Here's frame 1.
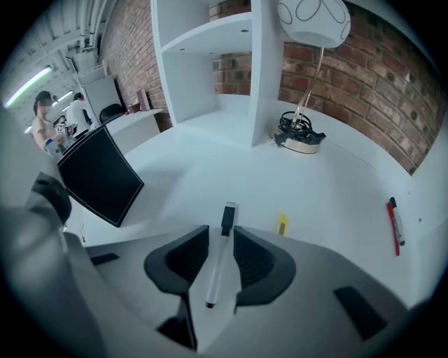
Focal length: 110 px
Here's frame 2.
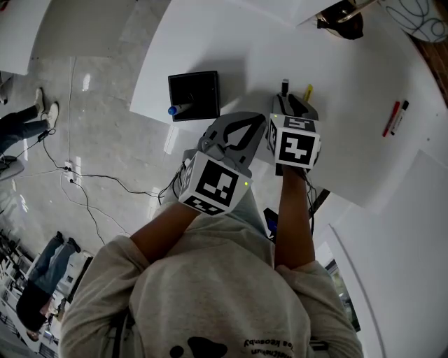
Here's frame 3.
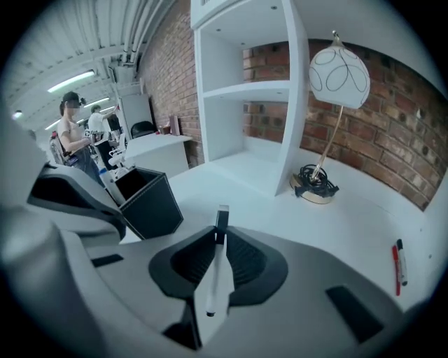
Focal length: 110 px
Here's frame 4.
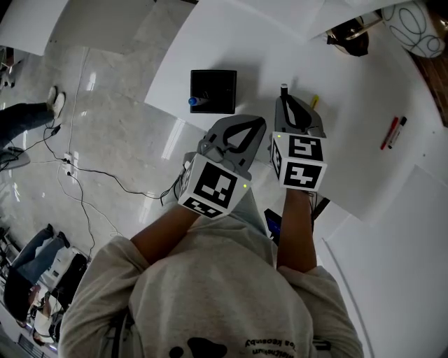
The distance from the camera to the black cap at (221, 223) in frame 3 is 113 mm.
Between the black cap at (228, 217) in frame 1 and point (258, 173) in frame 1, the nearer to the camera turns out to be the black cap at (228, 217) in frame 1.
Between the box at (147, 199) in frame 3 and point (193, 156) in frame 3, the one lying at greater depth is point (193, 156) in frame 3.
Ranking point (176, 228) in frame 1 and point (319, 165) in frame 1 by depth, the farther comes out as point (319, 165) in frame 1.
